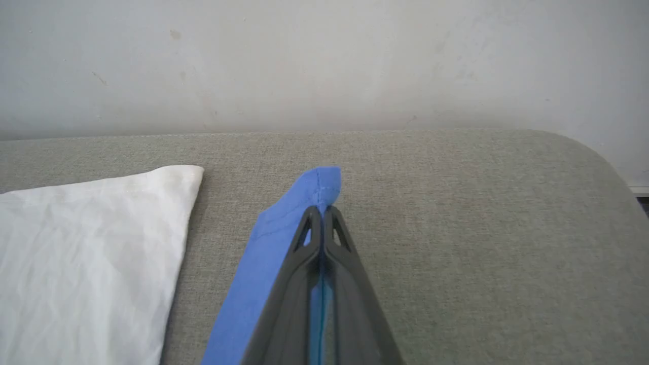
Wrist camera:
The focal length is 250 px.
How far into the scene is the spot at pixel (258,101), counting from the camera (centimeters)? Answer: 31.4 centimeters
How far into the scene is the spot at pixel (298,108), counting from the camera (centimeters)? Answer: 32.4 centimeters
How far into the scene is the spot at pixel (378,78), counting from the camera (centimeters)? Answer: 28.1 centimeters
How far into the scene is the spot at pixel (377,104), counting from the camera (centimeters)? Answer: 31.6 centimeters
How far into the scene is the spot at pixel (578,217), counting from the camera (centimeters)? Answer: 20.2 centimeters
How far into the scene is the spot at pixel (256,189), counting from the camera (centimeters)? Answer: 21.0 centimeters
